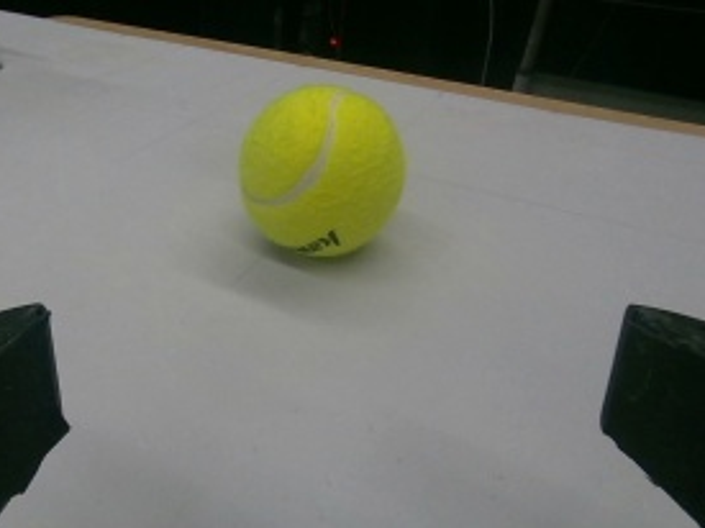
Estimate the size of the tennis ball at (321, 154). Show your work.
Physical size ≈ 6.2 cm
Edge pixels: (321, 85), (321, 255)
Size in pixels = 255 − 85 = 170 px
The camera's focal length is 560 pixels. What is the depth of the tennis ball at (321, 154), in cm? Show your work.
Depth = focal length × physical size / size in pixels = 560 × 6.2 / 170 = 20.4 cm
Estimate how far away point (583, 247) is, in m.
0.25
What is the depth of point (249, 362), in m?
0.19
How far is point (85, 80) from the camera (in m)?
0.42
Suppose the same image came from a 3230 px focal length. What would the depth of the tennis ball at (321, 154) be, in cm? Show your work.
Depth = focal length × physical size / size in pixels = 3230 × 6.2 / 170 = 117.8 cm
